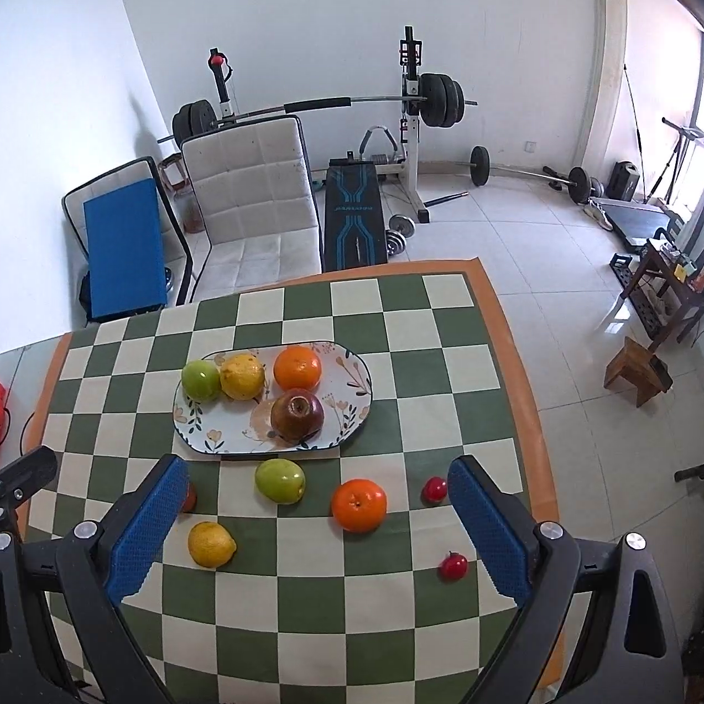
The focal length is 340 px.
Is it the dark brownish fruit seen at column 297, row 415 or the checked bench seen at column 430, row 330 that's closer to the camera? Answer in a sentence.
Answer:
Between the dark brownish fruit seen at column 297, row 415 and the checked bench seen at column 430, row 330, the one closer to the camera is the dark brownish fruit.
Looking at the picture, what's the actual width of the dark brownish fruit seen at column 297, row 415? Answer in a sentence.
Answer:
For the dark brownish fruit seen at column 297, row 415, the width is 2.5 inches.
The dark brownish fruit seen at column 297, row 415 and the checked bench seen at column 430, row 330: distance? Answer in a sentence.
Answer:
The dark brownish fruit seen at column 297, row 415 and the checked bench seen at column 430, row 330 are 9.9 inches apart.
